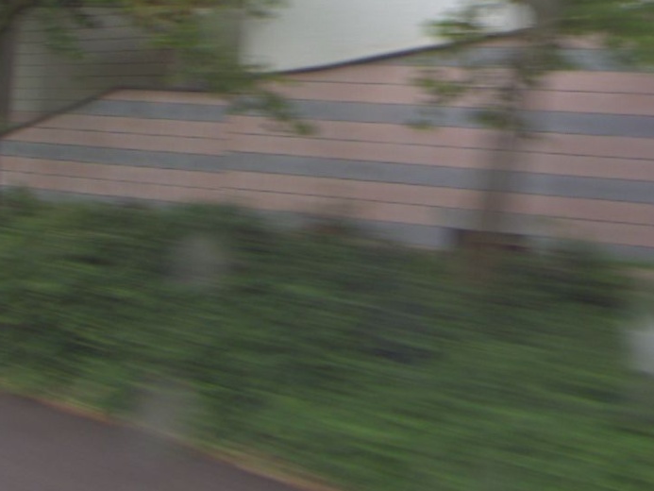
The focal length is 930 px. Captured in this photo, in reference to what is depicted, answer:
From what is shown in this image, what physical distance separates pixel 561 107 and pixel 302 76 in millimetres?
3778

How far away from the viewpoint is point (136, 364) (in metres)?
6.13

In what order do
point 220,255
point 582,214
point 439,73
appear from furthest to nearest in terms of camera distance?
point 439,73
point 582,214
point 220,255

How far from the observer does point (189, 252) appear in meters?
6.66

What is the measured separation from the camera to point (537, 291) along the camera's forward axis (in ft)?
23.1

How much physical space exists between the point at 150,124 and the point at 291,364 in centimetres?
1074

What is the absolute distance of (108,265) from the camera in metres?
7.10

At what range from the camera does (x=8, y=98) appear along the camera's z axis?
21243 millimetres

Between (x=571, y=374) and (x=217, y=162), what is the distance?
1067 cm

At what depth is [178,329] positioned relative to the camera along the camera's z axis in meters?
6.23

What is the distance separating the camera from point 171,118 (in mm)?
15451

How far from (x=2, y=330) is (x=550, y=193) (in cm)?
662

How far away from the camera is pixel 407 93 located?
40.3ft

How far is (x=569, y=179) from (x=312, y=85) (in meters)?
3.93

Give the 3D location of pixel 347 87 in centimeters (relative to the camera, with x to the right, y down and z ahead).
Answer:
(32, -206, 1276)

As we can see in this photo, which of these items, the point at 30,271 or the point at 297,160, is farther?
the point at 297,160

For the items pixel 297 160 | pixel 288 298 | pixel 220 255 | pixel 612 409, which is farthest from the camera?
pixel 297 160

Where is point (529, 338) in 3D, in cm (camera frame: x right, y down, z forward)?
(131, 58, 589)

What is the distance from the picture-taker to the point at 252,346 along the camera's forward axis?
5813 millimetres

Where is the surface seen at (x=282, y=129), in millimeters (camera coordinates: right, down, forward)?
(-566, -1544, 13278)

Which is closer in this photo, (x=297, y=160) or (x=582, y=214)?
(x=582, y=214)

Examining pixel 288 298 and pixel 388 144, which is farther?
pixel 388 144

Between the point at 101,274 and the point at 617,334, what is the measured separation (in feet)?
12.0
